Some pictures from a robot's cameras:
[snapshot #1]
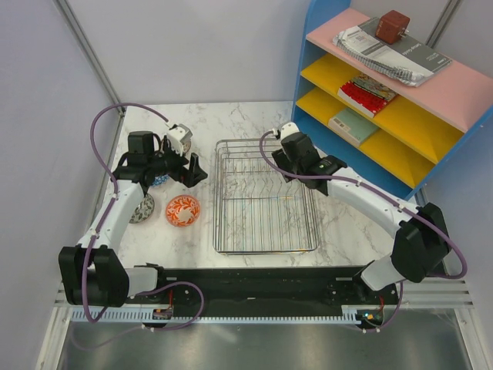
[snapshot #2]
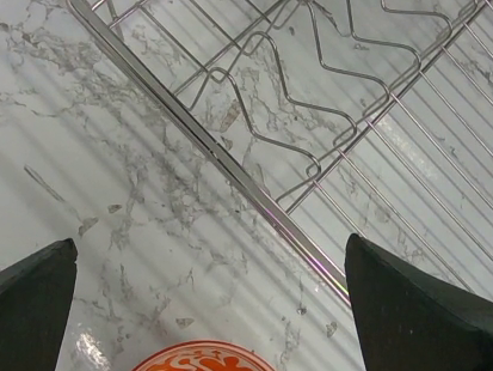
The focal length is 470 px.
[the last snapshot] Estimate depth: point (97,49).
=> Roughly 32.8 cm from the viewpoint.
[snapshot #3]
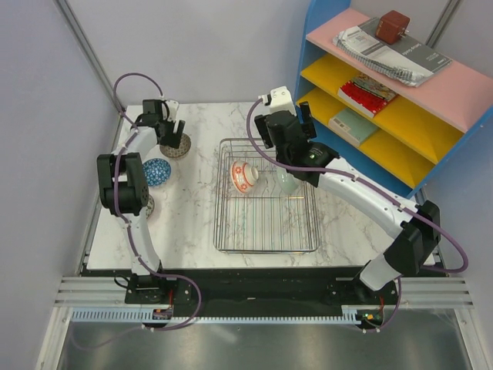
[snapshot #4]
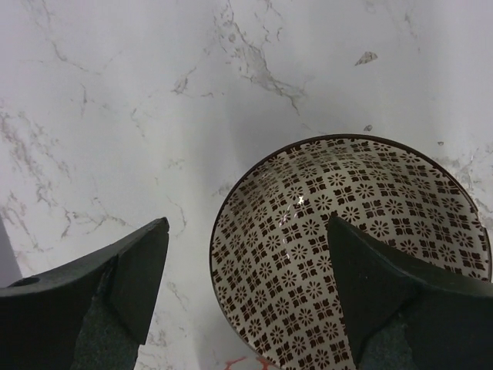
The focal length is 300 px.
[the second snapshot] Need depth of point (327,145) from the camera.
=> 35.6 cm, roughly.
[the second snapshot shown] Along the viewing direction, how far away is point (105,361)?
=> Roughly 29.5 cm.
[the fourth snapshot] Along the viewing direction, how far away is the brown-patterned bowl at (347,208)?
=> The depth is 17.3 cm.
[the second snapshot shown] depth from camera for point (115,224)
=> Estimated at 31.1 cm.
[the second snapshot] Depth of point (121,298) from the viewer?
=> Its depth is about 30.4 cm.
